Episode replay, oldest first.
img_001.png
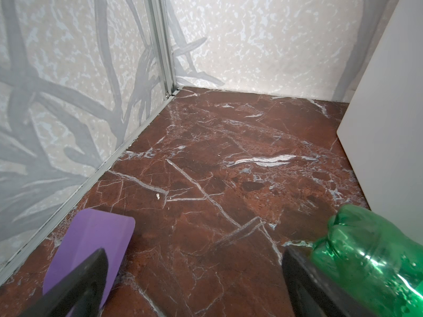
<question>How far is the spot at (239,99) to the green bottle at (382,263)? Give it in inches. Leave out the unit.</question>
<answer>12.6</answer>
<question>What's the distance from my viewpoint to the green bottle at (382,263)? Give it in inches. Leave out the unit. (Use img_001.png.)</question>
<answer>4.9</answer>
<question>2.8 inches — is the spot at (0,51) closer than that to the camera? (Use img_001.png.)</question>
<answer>No</answer>
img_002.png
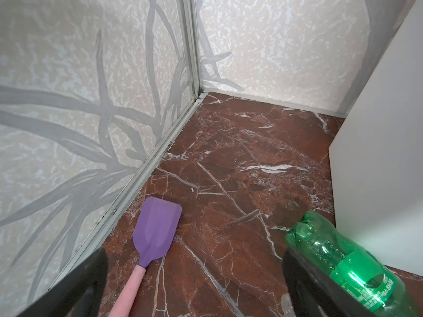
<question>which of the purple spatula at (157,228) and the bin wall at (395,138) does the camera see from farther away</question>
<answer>purple spatula</answer>
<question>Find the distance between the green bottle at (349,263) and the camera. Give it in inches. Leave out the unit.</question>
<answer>8.6</answer>
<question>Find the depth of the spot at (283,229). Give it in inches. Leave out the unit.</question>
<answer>11.7</answer>
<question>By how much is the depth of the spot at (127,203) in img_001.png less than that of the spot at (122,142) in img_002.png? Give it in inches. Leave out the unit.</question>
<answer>6.0</answer>
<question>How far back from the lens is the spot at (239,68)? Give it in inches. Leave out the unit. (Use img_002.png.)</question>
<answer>19.2</answer>
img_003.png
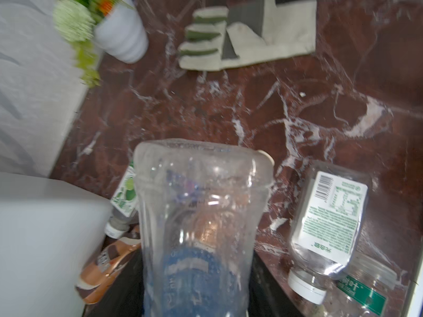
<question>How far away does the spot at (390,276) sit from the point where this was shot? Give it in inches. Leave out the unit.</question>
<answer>8.4</answer>
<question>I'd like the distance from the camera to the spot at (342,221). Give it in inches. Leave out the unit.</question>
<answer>9.0</answer>
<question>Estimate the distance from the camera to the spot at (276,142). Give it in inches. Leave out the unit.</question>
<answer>12.2</answer>
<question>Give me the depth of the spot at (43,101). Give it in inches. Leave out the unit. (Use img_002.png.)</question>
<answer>8.8</answer>
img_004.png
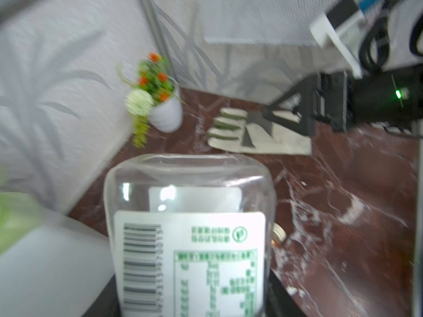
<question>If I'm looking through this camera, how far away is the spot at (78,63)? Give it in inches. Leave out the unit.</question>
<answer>17.0</answer>
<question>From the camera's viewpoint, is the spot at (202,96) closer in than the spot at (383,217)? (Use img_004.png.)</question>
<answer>No</answer>
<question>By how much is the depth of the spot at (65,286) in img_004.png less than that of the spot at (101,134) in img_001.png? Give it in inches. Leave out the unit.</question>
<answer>3.0</answer>
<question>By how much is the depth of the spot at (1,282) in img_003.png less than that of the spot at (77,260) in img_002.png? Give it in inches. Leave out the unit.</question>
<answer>4.6</answer>
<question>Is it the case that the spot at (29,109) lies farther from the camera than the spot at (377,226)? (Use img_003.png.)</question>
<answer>Yes</answer>
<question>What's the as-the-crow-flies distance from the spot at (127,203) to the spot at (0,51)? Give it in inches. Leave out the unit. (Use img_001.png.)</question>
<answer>8.4</answer>
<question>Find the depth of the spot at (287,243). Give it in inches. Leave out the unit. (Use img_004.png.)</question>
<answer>14.2</answer>
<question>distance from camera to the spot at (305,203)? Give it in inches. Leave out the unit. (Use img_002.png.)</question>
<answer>12.7</answer>
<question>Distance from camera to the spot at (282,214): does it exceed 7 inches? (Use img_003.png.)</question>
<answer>Yes</answer>
